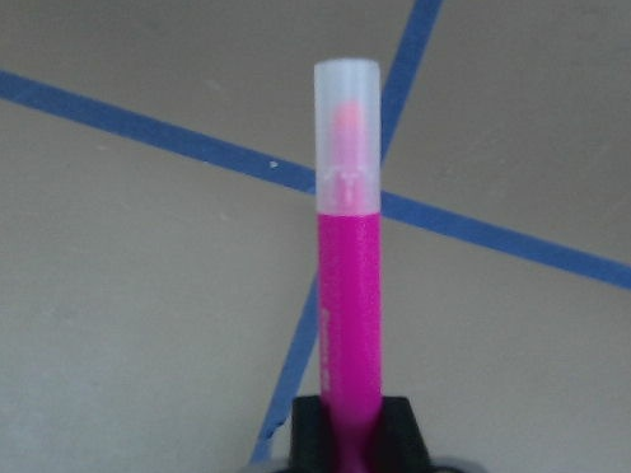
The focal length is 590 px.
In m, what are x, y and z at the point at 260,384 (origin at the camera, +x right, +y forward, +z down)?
(-0.024, 0.254, 0.063)

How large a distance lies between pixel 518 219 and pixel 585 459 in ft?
0.412

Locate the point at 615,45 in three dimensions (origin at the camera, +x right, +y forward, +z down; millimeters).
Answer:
(114, 225, -73)

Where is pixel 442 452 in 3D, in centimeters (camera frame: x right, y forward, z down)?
(5.7, 27.2, 9.8)

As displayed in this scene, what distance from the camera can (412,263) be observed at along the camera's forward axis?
24.4cm

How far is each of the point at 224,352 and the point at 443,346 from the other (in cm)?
9.3

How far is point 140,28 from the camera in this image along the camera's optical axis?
0.209 metres

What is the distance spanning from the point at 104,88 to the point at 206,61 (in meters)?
0.038

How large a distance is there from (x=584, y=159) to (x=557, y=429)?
0.124 meters

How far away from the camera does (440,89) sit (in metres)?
0.224

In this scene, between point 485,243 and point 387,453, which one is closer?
point 387,453

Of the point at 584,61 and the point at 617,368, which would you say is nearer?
the point at 584,61

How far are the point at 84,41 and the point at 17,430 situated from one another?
164 millimetres

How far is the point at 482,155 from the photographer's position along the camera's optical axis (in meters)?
0.233

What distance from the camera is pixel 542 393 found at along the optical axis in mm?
268

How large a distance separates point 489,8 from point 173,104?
12.2 cm

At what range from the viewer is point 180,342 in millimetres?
244

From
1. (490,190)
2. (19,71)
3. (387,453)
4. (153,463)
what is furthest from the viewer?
(153,463)

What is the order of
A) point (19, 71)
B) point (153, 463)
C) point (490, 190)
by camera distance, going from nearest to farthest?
1. point (19, 71)
2. point (490, 190)
3. point (153, 463)

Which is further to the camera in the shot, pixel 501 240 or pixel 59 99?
pixel 501 240

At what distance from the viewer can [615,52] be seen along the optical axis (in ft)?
0.741

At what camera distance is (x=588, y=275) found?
0.828 feet

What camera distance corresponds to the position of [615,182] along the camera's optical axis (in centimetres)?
24.1
